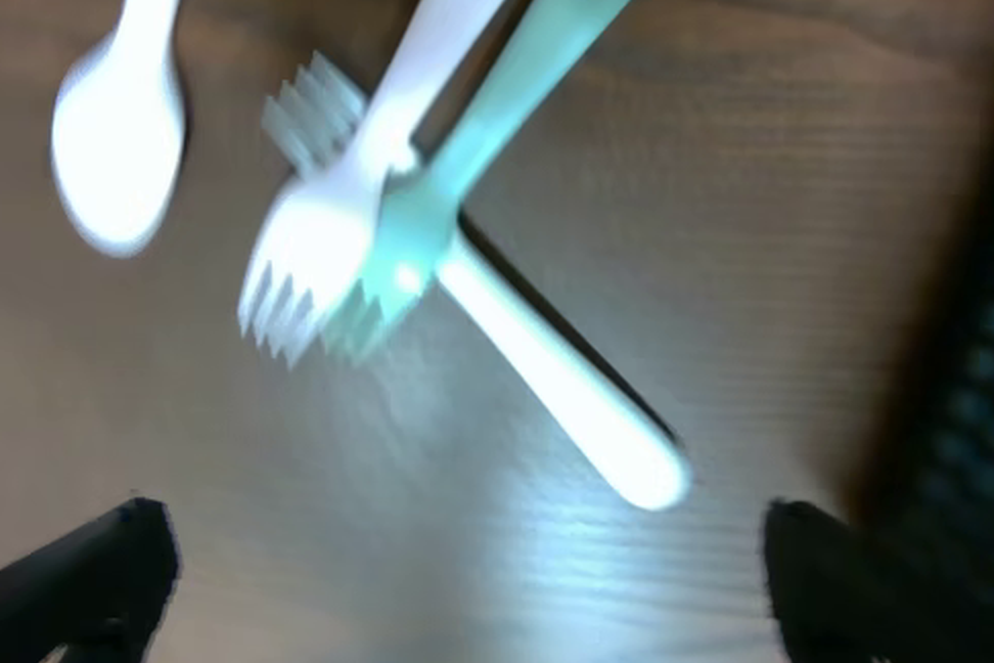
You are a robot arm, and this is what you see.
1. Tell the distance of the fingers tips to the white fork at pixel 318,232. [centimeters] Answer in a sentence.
The white fork at pixel 318,232 lies roughly 9.2 centimeters from the fingertips.
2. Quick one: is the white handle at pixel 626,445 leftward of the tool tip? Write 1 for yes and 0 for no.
0
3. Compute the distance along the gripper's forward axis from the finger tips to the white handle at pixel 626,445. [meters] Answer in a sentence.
In the pointing direction, the distance still to close between the jaws and the white handle at pixel 626,445 is 0.093 meters.
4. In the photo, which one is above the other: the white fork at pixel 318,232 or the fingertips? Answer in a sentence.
The white fork at pixel 318,232 appears above the fingertips in the photo.
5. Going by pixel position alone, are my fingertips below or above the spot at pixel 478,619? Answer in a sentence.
In the image, the fingertips are above the spot at pixel 478,619.
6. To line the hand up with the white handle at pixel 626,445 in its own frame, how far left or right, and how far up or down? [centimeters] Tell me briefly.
Move 5.2 centimeters right and 5.7 centimeters down.
